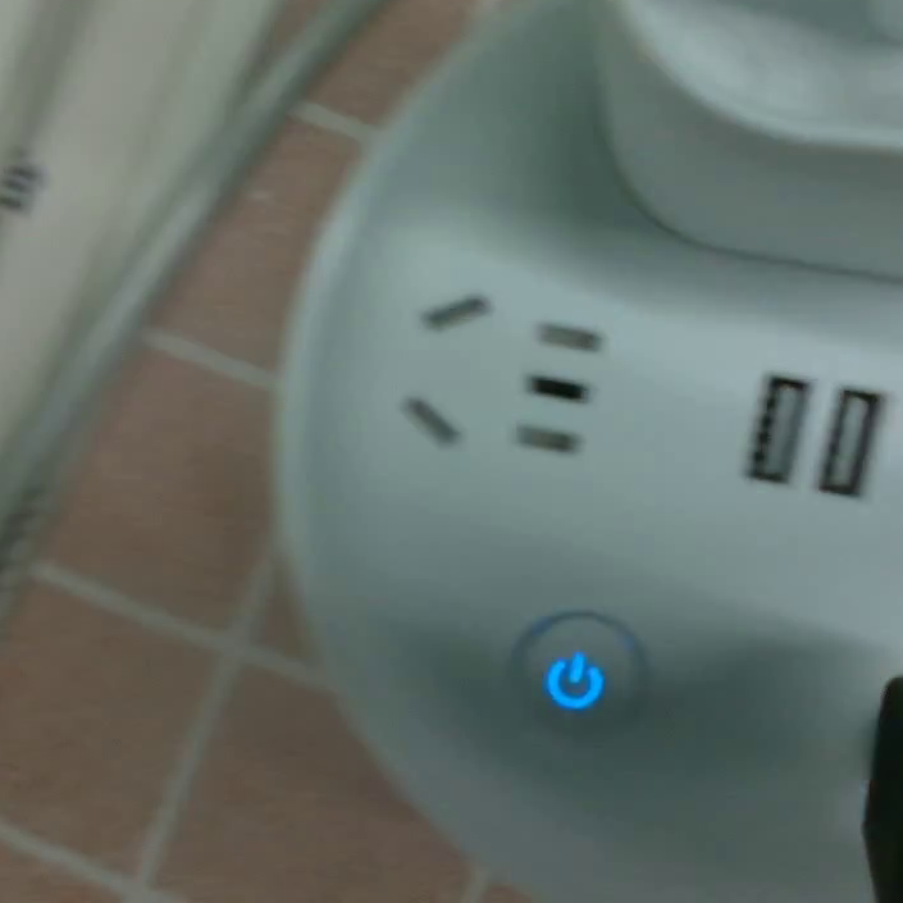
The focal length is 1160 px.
Input: Test: the power button at (582, 664) width greater than 2.9 cm?
Output: nope
